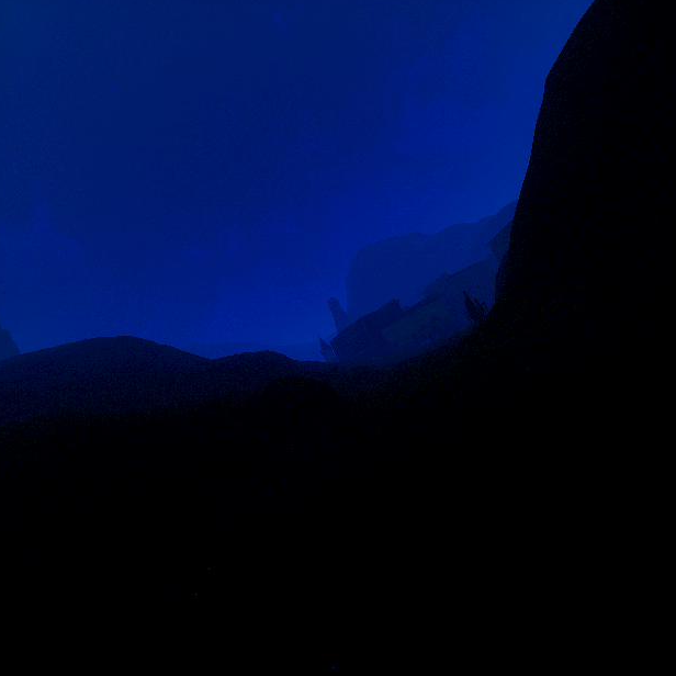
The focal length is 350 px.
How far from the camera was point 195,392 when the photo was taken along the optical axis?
109ft

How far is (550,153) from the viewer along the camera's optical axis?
15.0m

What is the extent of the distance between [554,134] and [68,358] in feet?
169

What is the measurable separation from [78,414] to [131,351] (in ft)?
90.9

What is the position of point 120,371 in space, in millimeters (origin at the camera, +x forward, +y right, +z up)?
(37336, -23082, -3566)

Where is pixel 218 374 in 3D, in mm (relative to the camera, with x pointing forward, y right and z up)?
(37265, -12595, -3912)

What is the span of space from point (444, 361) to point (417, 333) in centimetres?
4883

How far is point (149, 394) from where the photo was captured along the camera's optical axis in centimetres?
3173

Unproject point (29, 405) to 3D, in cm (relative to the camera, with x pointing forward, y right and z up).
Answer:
(2941, -2577, -565)

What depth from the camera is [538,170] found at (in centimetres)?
1565

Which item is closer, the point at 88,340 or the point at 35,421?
the point at 35,421

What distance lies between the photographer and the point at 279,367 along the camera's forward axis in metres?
38.9

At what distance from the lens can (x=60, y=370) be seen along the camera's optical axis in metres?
38.8

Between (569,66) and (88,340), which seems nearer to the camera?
(569,66)

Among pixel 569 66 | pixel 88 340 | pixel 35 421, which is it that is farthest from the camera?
pixel 88 340

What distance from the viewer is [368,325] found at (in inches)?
2999

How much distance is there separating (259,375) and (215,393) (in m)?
4.81

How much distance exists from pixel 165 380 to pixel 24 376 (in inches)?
606

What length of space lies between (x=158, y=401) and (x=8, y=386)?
17.0m

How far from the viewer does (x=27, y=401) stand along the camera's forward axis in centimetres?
3008

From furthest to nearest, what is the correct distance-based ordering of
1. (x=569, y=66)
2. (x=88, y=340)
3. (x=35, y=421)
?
(x=88, y=340) → (x=35, y=421) → (x=569, y=66)

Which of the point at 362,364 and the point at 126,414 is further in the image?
the point at 362,364

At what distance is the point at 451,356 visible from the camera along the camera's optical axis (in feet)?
64.8
